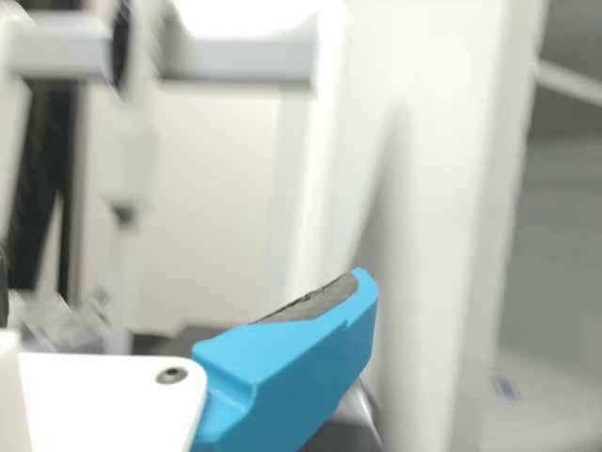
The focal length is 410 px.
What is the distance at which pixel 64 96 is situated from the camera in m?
1.046

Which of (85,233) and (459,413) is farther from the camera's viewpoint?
(85,233)

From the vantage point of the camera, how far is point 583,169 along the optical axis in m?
0.476

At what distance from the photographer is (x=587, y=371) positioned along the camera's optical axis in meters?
0.449

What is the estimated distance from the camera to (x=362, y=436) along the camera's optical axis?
25.7 centimetres

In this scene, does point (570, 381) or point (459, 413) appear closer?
point (459, 413)

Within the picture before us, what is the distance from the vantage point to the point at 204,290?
1081 mm

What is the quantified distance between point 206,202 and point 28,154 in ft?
1.455

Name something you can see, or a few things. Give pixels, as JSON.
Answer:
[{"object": "blurred pipette", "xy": [130, 156]}]

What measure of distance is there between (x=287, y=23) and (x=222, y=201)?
2.639ft

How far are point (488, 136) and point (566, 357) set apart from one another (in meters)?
0.353

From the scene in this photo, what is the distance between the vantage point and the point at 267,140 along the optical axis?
105.8cm

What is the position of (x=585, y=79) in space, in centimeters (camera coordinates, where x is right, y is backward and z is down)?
(31.0, -45.8, -16.2)

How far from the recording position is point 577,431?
1.046 feet

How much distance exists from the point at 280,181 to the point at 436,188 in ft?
0.977

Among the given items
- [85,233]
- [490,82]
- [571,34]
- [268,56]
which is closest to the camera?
[490,82]

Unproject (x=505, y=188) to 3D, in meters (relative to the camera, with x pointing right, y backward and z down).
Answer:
(0.125, -0.257, -0.023)

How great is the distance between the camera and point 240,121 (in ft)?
3.511
